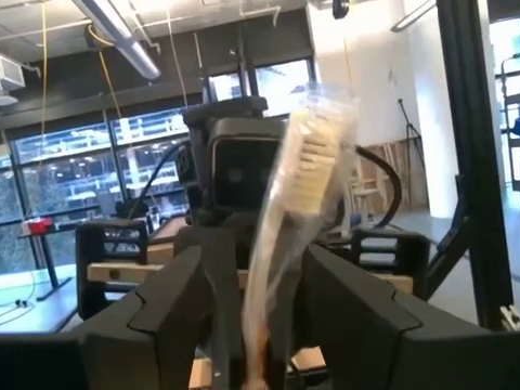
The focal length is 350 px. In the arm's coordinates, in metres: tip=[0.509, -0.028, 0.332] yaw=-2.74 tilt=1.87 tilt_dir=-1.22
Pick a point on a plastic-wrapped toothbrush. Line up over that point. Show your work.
Plastic-wrapped toothbrush: at (314, 160)
Where the gripper would land: (265, 308)
Error right in the image ~ 0.021 m
Error up in the image ~ -0.008 m, after correcting for the viewing angle (in raw pixels, the point is above the landing spot)
Image right, in the arm's axes = (cos(yaw), sin(yaw)) = (cos(-2.74), sin(-2.74)) = (-0.920, -0.391)
Image up, in the arm's axes = (-sin(yaw), cos(yaw)) = (0.391, -0.920)
Move = error right * image right + error up * image up = 0.021 * (-0.920, -0.391) + (-0.008) * (0.391, -0.920) = (-0.022, -0.001) m
New position = tip + move = (0.509, -0.028) + (-0.022, -0.001) = (0.487, -0.029) m
Distance to move = sqrt((-0.022)**2 + (-0.001)**2) = 0.022 m
Lined up already (within 0.02 m)? 0.022 >= 0.02, so no
